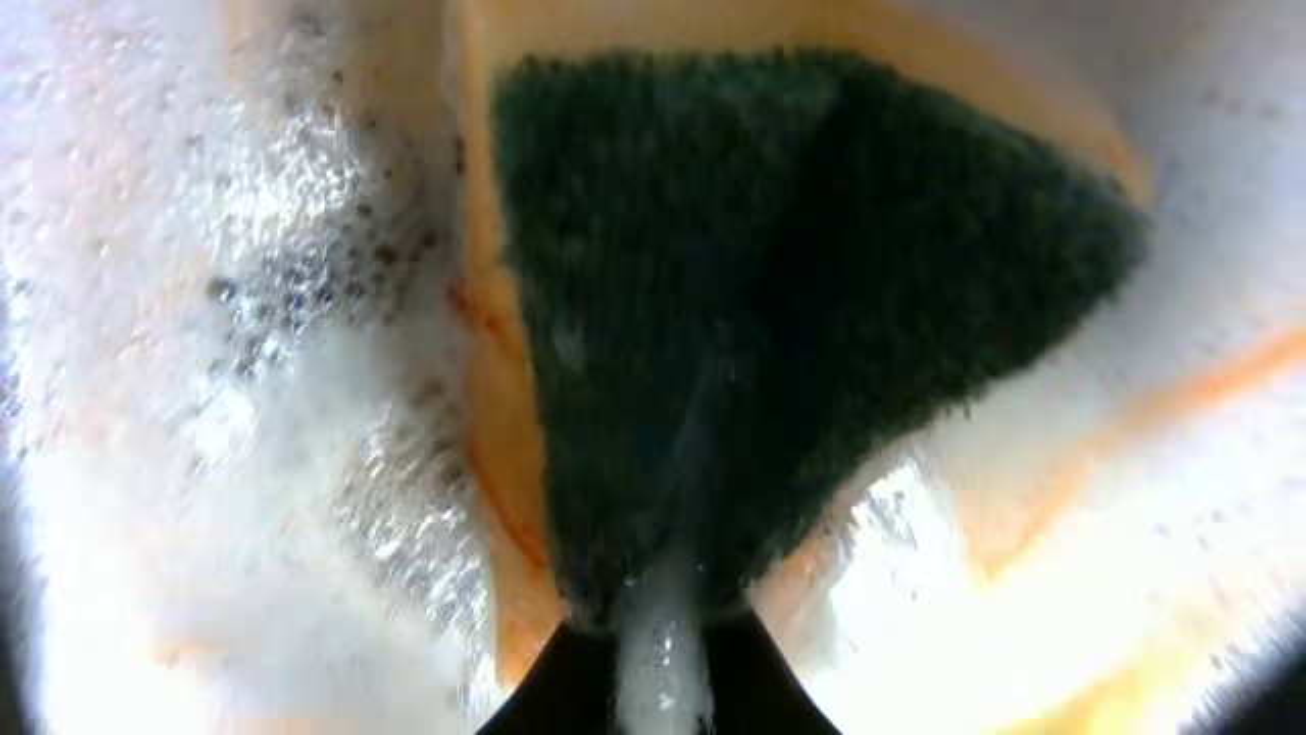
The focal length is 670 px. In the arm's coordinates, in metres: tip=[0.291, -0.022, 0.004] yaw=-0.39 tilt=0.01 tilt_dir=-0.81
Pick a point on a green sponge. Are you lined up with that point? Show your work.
Green sponge: pixel (809, 252)
Going straight down, the gripper lands at: (651, 580)
Error right in the picture ≈ 0.019 m
Error up in the picture ≈ 0.050 m
Picture right, in the arm's axes = (cos(yaw), sin(yaw)) = (cos(-0.39), sin(-0.39)) = (0.925, -0.380)
Picture up, in the arm's axes = (-sin(yaw), cos(yaw)) = (0.380, 0.925)
Move = error right * picture right + error up * picture up = 0.019 * (0.925, -0.380) + 0.050 * (0.380, 0.925) = (0.037, 0.039) m
Goal = tip + move = (0.291, -0.022) + (0.037, 0.039) = (0.328, 0.017) m
Distance to move = sqrt(0.037^2 + 0.039^2) = 0.054 m
Lined up (within 0.02 m)? 0.054 >= 0.02, so no
